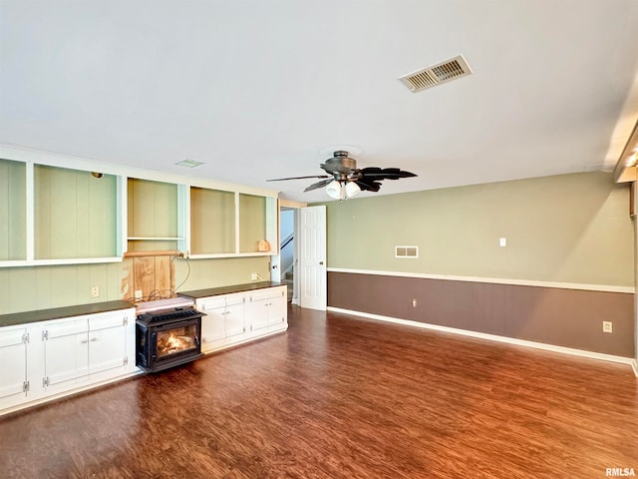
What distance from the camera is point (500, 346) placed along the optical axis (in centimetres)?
455

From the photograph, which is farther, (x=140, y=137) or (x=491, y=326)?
(x=491, y=326)

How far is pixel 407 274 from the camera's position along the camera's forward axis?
5801 millimetres

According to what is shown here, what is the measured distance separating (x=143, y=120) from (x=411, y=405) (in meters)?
3.36

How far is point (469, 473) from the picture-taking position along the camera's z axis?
6.84 feet

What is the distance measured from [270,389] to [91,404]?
168cm

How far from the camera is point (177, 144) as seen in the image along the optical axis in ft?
9.98

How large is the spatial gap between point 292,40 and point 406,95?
34.6 inches

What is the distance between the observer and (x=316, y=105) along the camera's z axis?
7.18ft

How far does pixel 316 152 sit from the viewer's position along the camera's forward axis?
10.7 feet

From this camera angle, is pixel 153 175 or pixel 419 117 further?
pixel 153 175

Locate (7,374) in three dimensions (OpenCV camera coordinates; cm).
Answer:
(-278, 120, 282)

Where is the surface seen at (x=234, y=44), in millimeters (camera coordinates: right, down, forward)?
(-409, -946, 1534)

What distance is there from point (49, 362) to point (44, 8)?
312 centimetres

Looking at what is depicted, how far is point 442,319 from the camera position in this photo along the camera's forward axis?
17.6 feet

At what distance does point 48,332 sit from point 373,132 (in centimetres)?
356

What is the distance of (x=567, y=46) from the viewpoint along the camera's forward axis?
1.54 metres

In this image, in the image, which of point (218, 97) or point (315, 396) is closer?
point (218, 97)

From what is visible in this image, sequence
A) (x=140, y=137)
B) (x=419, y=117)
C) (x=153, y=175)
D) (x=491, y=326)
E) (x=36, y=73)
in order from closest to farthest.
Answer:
(x=36, y=73) → (x=419, y=117) → (x=140, y=137) → (x=153, y=175) → (x=491, y=326)

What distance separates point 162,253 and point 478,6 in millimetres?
4207

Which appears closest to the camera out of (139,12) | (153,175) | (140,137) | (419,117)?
(139,12)

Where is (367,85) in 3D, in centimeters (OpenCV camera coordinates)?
(29, -94, 192)

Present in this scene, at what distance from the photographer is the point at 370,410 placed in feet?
9.38
